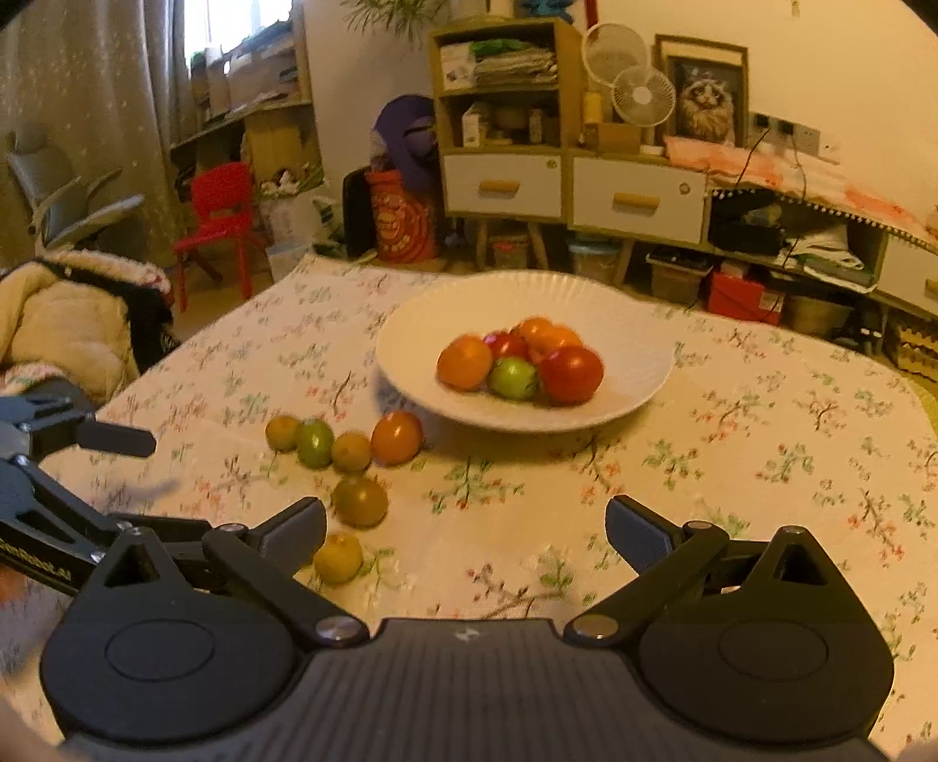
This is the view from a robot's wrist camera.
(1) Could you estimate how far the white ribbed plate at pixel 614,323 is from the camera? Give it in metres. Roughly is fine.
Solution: Roughly 0.33 metres
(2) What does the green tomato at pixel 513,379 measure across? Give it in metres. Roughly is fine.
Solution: Roughly 0.03 metres
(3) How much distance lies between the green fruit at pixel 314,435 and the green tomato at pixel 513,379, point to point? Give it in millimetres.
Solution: Roughly 131 millimetres
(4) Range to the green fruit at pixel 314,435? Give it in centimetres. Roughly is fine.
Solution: Roughly 27 centimetres
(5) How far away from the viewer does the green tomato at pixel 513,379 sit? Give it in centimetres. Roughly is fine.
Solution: Roughly 28 centimetres
